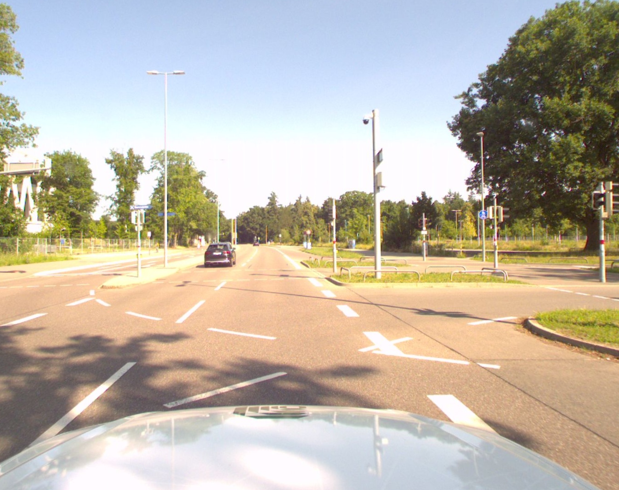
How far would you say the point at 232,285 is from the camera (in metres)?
15.3

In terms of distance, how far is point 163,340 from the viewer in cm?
670

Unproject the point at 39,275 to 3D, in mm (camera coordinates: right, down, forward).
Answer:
(-15920, 1805, 24606)

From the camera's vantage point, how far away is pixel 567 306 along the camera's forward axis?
10699 mm

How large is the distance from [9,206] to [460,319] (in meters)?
39.0

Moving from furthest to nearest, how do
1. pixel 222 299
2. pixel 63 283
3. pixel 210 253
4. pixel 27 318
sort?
pixel 210 253, pixel 63 283, pixel 222 299, pixel 27 318

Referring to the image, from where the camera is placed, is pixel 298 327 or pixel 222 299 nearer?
pixel 298 327

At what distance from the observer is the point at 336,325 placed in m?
8.05

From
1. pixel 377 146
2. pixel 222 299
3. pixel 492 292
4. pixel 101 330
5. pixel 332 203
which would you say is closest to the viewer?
pixel 101 330

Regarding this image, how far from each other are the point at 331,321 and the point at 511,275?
12.4 metres

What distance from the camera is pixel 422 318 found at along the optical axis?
859 centimetres

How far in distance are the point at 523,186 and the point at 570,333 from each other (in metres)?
29.6

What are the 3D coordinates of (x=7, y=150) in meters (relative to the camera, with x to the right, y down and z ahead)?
(-29.95, -9.15, 40.87)

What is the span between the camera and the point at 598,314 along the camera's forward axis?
845 centimetres

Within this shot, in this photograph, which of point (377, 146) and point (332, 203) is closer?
point (377, 146)

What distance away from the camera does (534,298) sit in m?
12.0

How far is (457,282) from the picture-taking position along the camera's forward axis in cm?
1515

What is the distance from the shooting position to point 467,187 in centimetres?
4101

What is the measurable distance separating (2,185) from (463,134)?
41913 mm

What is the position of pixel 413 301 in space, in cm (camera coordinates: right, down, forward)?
(242, 134, 1114)

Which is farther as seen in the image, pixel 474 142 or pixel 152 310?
pixel 474 142

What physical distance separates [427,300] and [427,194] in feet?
131

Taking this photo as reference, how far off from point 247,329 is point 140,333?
1811mm
